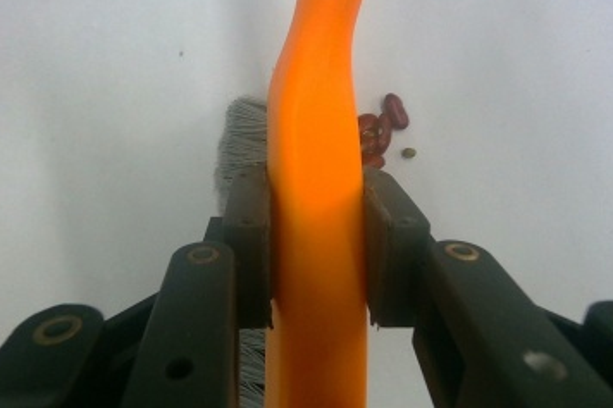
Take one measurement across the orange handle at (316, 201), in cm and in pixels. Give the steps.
Physical span ≈ 2.0 cm
Edges: (274, 201), (360, 201)
Span in pixels = 360 − 274 = 86 px
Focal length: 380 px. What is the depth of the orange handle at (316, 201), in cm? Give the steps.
Depth = focal length × physical span ÷ span in pixels = 380 × 2.0 ÷ 86 = 8.8 cm
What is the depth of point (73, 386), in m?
0.049
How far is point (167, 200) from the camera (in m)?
0.150
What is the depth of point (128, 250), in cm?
14.7
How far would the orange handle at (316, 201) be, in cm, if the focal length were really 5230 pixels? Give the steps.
Depth = focal length × physical span ÷ span in pixels = 5230 × 2.0 ÷ 86 = 121.6 cm
